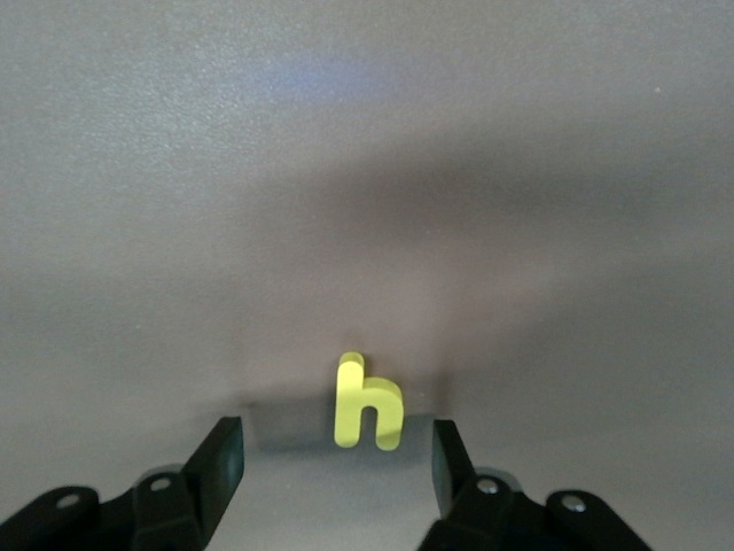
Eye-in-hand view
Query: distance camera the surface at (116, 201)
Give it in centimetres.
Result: Close to 14.0 cm.
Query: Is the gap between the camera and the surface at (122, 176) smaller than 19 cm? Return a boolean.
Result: True
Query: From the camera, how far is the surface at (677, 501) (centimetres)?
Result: About 16.7 cm from the camera.
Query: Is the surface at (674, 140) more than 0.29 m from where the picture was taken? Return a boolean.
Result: False
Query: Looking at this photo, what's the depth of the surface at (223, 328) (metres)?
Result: Its depth is about 0.152 m.
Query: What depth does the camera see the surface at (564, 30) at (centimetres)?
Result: Depth: 12.4 cm.
